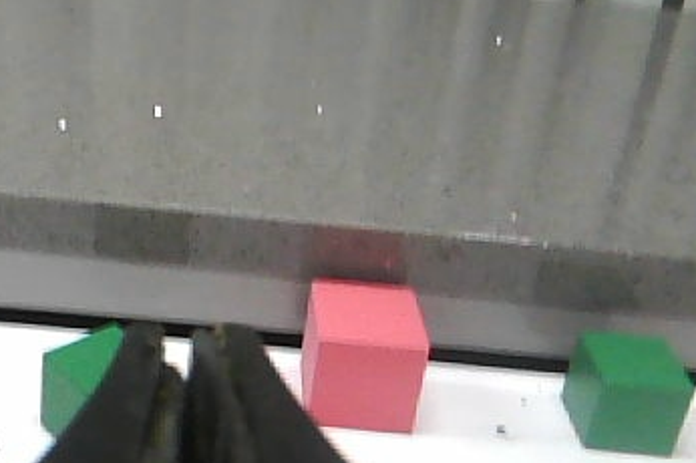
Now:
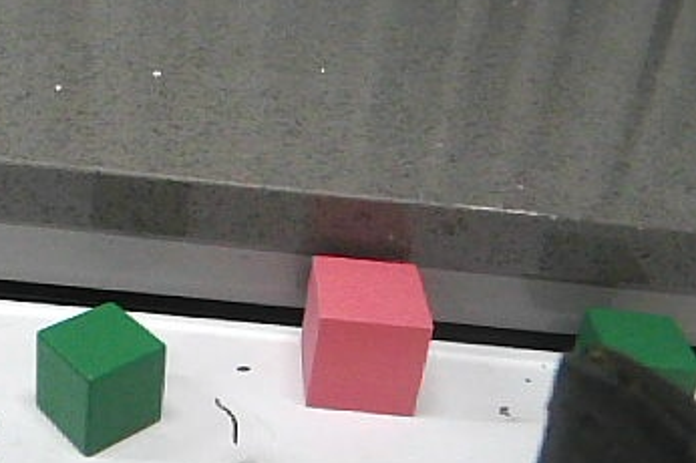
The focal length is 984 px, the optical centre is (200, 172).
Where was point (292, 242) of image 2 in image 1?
[291, 269]
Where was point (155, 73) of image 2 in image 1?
[157, 111]
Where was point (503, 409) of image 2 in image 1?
[500, 428]
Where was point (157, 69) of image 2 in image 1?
[159, 108]
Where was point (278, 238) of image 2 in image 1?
[277, 265]
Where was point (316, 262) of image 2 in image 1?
[315, 288]
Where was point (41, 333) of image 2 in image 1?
[47, 355]
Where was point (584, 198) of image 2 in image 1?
[575, 225]
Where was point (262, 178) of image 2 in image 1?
[261, 206]
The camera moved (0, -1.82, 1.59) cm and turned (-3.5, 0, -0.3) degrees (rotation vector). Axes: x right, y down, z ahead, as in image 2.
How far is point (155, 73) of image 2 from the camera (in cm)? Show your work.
In image 1: (157, 111)
Lens distortion: small
Without the rotation = (157, 111) rotated by (3.5, 0, 0.3) degrees = (157, 50)
Disparity in y = 50 − 73 = -23 px
Pixels from centre = 50 − 172 = -122 px
Depth = (focal length × move down − pixels from centre × move ahead) ÷ disparity = (984 × (-1.82) − (-122) × 1.59) ÷ (-23) = (-1790.88 − (-193.98)) ÷ (-23) = -1596.9 ÷ (-23) = 69.4 cm
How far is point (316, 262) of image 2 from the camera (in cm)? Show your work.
In image 1: (315, 288)
Lens distortion: small
Without the rotation = (315, 288) rotated by (3.5, 0, 0.3) degrees = (314, 228)
Disparity in y = 228 − 262 = -34 px
Pixels from centre = 228 − 172 = 56 px
Depth = (focal length × move down − pixels from centre × move ahead) ÷ disparity = (984 × (-1.82) − 56 × 1.59) ÷ (-34) = (-1790.88 − 89.04) ÷ (-34) = -1879.92 ÷ (-34) = 55.3 cm
